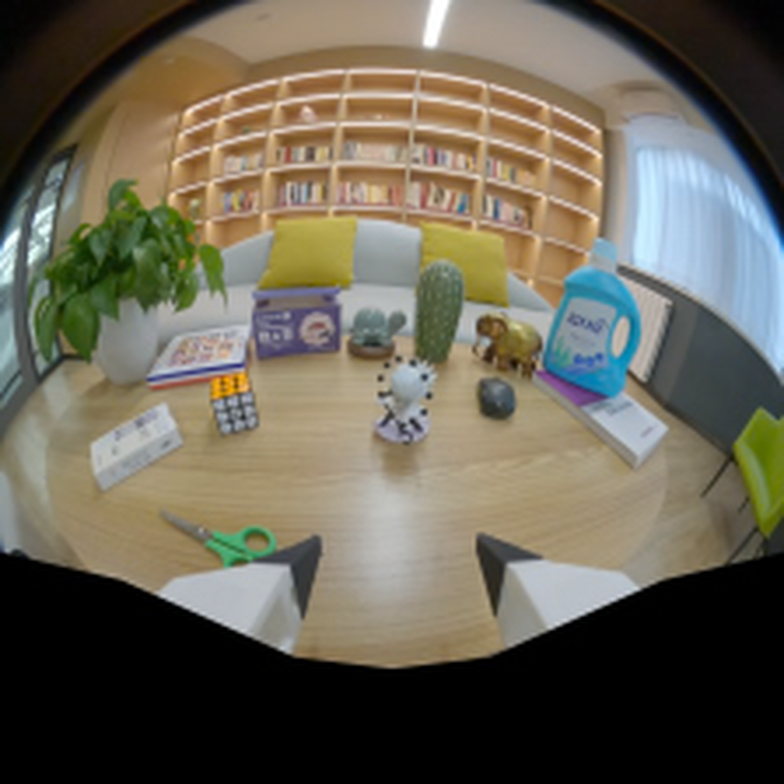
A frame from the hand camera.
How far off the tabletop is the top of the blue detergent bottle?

~26.4 cm

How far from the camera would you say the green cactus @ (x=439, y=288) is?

~48.2 cm

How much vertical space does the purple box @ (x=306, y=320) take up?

~10.6 cm

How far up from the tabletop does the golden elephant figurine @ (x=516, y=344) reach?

~9.0 cm

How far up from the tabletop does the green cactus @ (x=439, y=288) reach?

~16.9 cm

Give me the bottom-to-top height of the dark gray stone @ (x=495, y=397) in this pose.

~3.4 cm

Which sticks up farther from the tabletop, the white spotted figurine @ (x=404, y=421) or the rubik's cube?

the white spotted figurine

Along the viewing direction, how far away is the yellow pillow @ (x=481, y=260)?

~121.9 cm

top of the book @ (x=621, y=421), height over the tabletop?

~2.1 cm

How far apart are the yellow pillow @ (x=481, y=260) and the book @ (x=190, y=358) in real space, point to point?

~119.2 cm

